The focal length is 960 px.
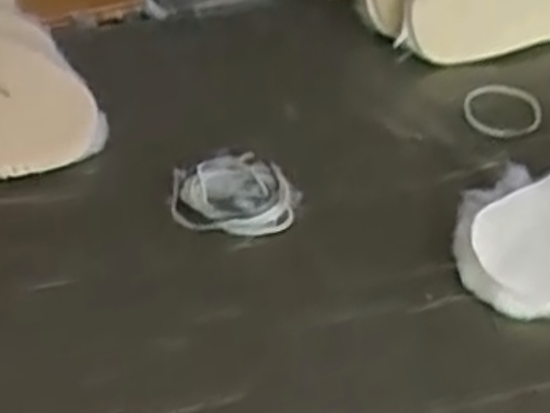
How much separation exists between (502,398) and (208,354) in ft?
0.437

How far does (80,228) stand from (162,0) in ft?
0.889

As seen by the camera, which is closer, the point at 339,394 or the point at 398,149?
the point at 339,394

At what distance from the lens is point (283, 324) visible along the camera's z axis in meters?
0.461

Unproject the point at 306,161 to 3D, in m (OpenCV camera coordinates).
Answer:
(0.018, -0.026, 0.552)

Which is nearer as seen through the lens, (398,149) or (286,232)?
(286,232)

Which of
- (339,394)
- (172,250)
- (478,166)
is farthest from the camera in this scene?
(478,166)

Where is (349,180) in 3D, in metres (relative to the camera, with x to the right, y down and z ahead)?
(0.042, -0.014, 0.547)

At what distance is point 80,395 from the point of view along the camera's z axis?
411mm

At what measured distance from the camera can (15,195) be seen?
0.510 metres

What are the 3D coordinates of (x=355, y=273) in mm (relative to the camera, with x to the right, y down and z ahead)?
(41, 34, 494)

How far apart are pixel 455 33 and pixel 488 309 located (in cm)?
23.5

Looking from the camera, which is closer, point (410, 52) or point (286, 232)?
point (286, 232)

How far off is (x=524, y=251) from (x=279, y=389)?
0.481ft

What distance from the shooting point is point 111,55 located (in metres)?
0.614

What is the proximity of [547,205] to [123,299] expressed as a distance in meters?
0.229

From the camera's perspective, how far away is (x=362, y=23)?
2.182ft

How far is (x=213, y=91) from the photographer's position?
1.941 ft

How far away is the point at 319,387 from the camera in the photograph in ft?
1.418

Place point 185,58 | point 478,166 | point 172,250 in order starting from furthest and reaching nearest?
point 185,58 > point 478,166 > point 172,250

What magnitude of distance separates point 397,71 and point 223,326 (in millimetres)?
262

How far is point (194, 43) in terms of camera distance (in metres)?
0.638

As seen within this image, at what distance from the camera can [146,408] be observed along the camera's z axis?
0.412m
